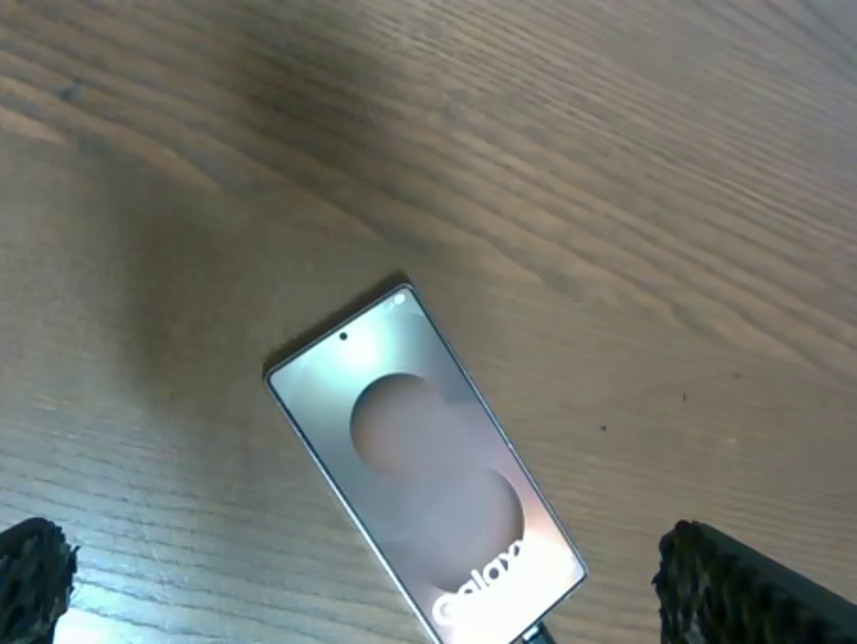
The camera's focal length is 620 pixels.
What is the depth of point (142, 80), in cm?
25.9
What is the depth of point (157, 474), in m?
0.244
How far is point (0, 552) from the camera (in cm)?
8.1
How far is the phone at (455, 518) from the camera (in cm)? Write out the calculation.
True span ≈ 15.9 cm
Opposite edges: (333, 326), (525, 629)
Span in pixels = √((525 − 333)² + (629 − 326)²) = 359 px
Distance from the camera = focal length × true span / span in pixels = 620 × 15.9 / 359 = 27.5 cm
